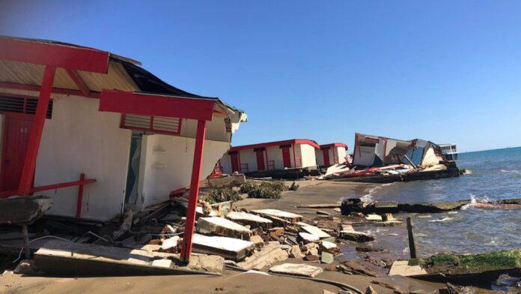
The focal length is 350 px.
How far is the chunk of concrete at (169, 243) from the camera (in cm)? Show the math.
Edge pixels: (160, 246), (180, 238)
True size ≈ 42.0 cm
Size in the image = √((180 − 160)² + (246 − 238)²) = 22 px
Depth = focal length × true size / size in the image = 350 × 42.0 / 22 = 668.2 cm
